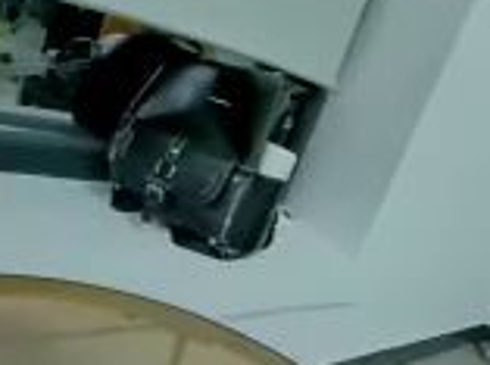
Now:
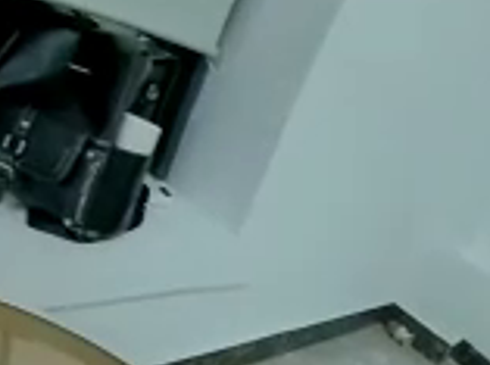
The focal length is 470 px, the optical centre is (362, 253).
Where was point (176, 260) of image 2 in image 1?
[293, 278]
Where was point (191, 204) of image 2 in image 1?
[311, 226]
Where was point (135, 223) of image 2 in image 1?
[268, 243]
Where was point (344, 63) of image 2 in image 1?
[456, 93]
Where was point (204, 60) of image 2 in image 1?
[323, 92]
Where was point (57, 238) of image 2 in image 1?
[200, 255]
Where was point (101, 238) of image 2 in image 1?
[239, 256]
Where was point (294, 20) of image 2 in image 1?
[410, 54]
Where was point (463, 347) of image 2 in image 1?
out of view
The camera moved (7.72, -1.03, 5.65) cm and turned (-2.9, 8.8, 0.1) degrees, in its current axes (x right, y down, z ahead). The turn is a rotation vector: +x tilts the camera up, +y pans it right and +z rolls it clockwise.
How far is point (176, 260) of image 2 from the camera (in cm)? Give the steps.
Match in image 1: (293, 278)
Lens distortion: too large to triangulate
Estimated depth ≈ 76.5 cm
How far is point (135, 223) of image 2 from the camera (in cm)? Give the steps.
Match in image 1: (268, 243)
Lens distortion: too large to triangulate
Estimated depth ≈ 72.3 cm
